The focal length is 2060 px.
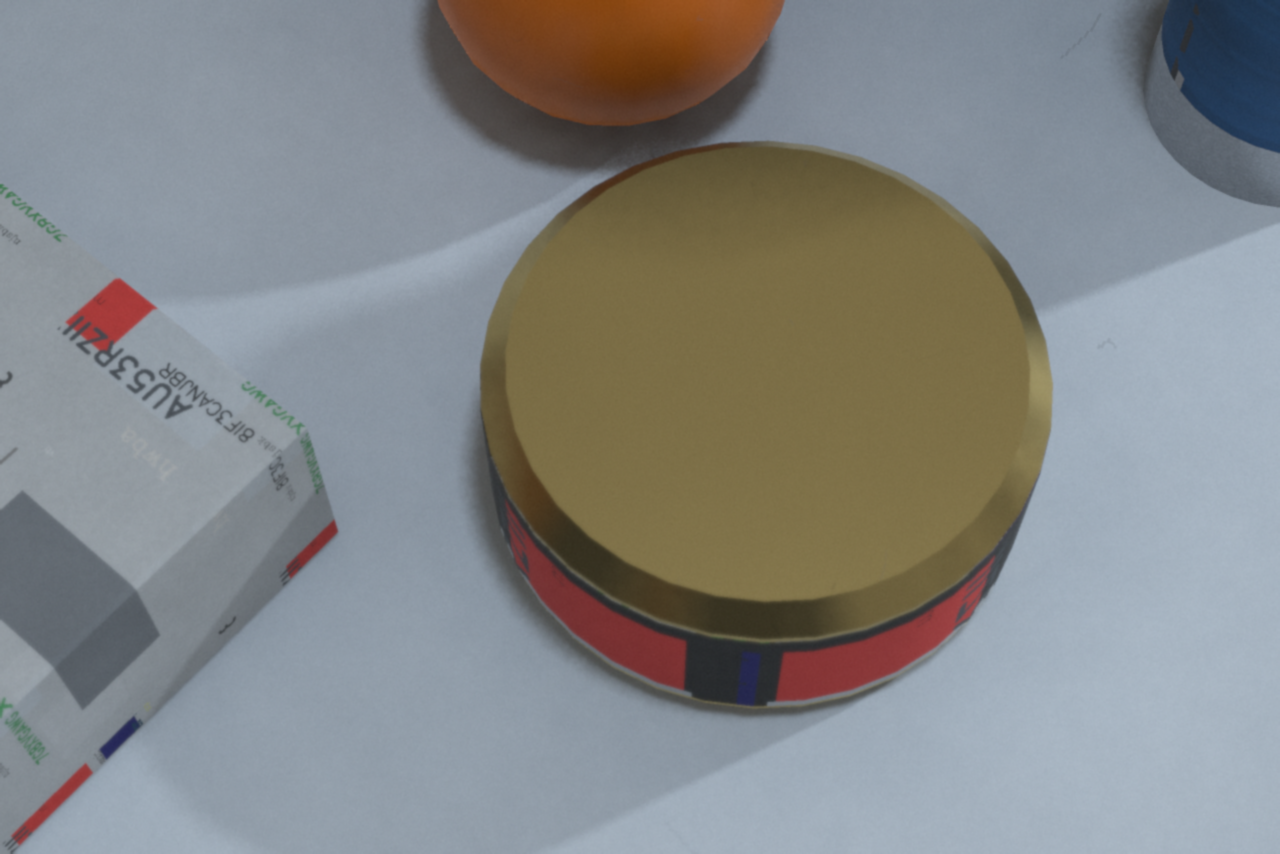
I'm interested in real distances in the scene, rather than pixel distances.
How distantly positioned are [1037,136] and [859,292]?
75mm

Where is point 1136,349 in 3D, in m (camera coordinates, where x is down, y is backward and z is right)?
(-0.013, -0.343, 0.083)

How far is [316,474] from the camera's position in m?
0.31

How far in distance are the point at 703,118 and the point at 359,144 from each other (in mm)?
61

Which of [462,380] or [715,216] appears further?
[462,380]

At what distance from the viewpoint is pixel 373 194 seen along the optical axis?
1.175ft

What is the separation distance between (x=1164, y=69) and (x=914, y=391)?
0.09 metres

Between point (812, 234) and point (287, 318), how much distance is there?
93 millimetres

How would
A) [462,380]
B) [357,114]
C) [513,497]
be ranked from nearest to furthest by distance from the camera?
[513,497] < [462,380] < [357,114]

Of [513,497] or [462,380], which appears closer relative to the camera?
[513,497]

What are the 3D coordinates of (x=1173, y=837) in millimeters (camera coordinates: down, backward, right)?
(61, -304, 79)

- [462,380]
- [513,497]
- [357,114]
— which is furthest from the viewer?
[357,114]

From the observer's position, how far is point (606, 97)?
1.102ft

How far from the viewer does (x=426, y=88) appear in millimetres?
369

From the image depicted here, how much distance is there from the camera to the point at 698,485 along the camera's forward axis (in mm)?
292

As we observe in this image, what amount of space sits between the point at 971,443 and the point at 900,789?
54mm

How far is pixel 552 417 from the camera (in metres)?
0.30

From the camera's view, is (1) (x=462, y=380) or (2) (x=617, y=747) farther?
(1) (x=462, y=380)

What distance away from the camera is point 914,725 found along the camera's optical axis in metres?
0.31

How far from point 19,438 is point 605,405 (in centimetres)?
8.4

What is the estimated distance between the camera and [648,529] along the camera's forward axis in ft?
0.95

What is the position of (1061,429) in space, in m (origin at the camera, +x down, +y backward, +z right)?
(0.000, -0.336, 0.069)

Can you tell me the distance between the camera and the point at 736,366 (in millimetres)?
301
